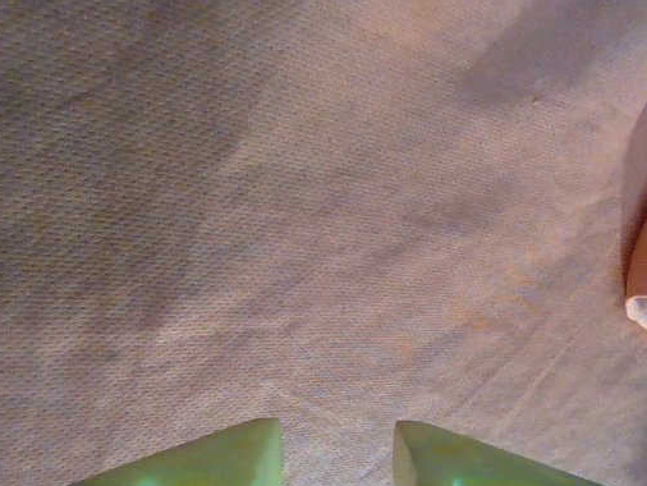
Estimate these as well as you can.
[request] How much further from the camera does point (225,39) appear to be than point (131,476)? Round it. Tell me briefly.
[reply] Point (225,39) is farther by 0.04 meters.
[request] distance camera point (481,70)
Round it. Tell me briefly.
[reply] Its depth is about 0.14 meters.
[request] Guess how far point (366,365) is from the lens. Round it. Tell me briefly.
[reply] Depth: 0.15 meters.
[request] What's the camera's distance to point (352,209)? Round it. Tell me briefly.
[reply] It's about 0.13 meters away.
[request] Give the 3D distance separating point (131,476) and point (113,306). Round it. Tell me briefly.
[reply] Straight line: 0.05 meters.
